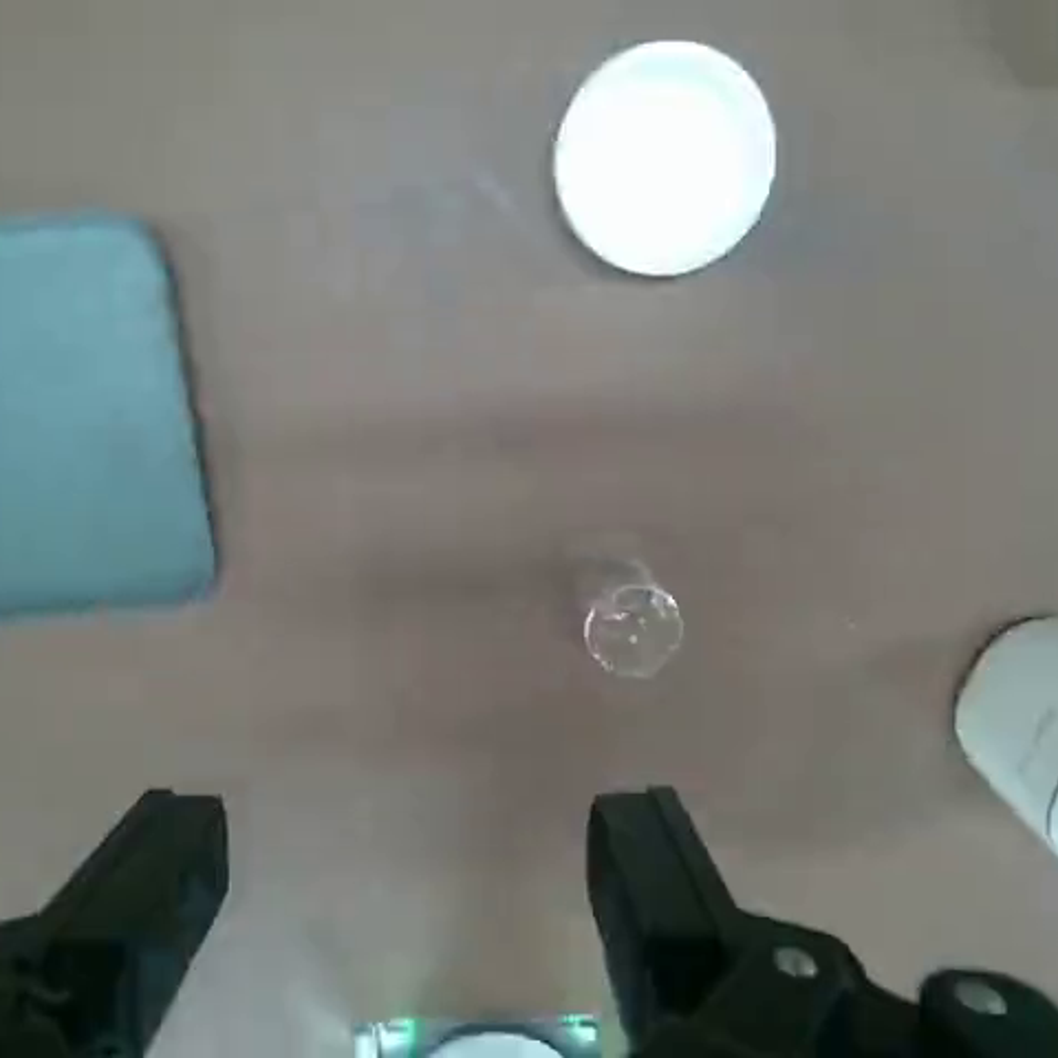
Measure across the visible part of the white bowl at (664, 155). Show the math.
Real size ≈ 12.3 cm
Edges: (552, 158), (776, 158)
Size in the image = 776 − 552 = 224 px
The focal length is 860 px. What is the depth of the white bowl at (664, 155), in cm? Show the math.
Depth = focal length × real size ÷ size in the image = 860 × 12.3 ÷ 224 = 47.2 cm
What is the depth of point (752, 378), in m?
0.542
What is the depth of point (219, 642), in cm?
59.1
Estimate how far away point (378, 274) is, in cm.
52.2
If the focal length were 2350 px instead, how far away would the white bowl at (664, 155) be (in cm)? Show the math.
Depth = focal length × real size ÷ size in the image = 2350 × 12.3 ÷ 224 = 129.0 cm
